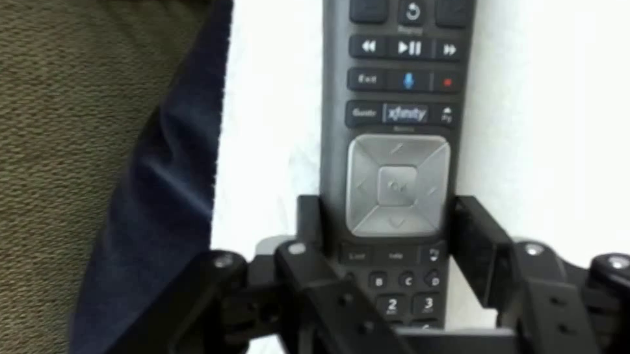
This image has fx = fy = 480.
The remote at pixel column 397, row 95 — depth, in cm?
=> Roughly 14.5 cm
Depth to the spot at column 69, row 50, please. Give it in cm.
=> Roughly 23.7 cm
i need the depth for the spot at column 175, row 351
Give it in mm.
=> Roughly 87 mm
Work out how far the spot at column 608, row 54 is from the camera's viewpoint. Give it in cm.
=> Roughly 17.8 cm
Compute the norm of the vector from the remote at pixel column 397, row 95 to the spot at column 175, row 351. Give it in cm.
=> Roughly 9.6 cm
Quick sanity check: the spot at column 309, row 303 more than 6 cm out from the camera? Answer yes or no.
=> Yes
